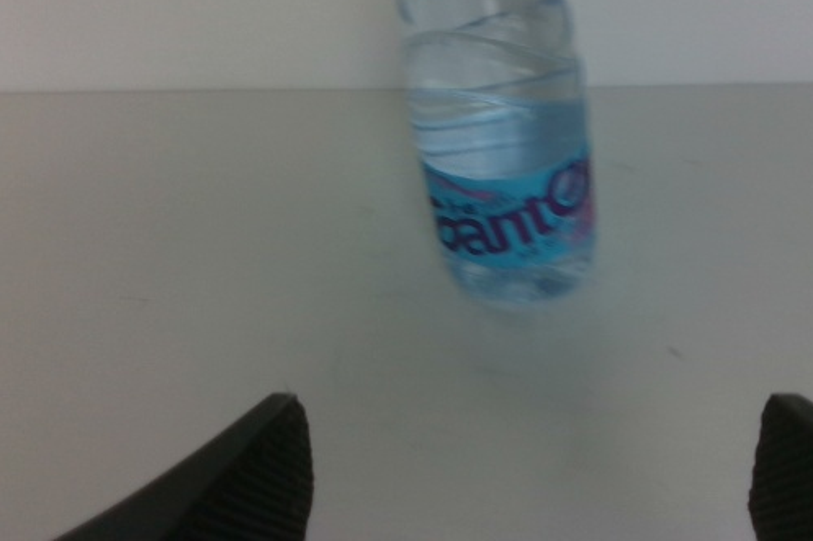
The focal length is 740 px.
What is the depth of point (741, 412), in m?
0.247
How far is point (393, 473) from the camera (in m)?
0.243
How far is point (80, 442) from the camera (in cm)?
27.0
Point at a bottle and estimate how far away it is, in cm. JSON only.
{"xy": [493, 69], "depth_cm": 25.4}
